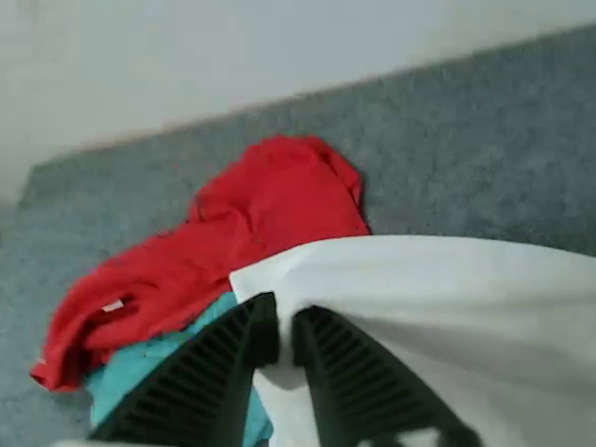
The range from the camera to point [278, 39] is 489 millimetres.
Seen from the camera, of point [121, 168] and point [448, 101] the further one is point [121, 168].
A string stretched from point [452, 114] to point [448, 101] would measure 20 millimetres.
